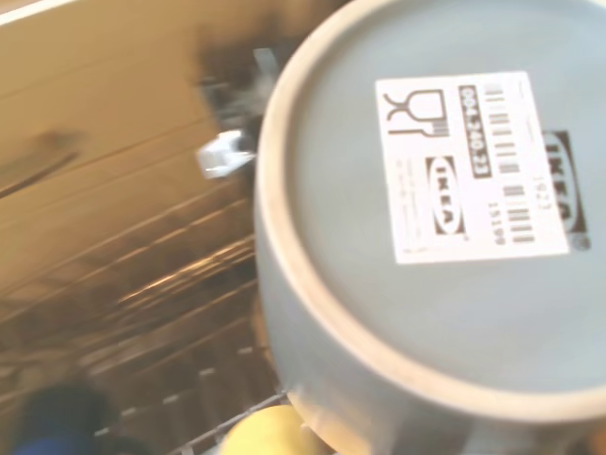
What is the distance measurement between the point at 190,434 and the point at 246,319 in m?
0.12

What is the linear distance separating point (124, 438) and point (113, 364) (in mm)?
75

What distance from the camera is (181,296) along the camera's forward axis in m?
0.60

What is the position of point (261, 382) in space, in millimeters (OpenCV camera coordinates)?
(-42, 154, 587)

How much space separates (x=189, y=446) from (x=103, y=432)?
0.09 m

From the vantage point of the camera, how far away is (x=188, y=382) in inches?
22.91

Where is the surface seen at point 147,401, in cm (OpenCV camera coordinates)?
(-14.9, 16.7, 57.4)

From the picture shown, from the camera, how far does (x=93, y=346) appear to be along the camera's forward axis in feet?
1.92

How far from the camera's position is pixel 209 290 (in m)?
0.61

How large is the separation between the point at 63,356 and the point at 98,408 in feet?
0.27

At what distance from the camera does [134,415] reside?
56.9 centimetres

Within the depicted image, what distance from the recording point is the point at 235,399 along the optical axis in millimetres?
581

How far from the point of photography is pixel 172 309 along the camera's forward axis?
0.60 metres

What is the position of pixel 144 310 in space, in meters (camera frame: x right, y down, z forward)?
(-0.158, 0.083, 0.596)

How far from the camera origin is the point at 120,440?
1.751 feet

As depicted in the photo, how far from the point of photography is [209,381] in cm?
58.4

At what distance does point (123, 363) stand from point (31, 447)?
14.0 cm
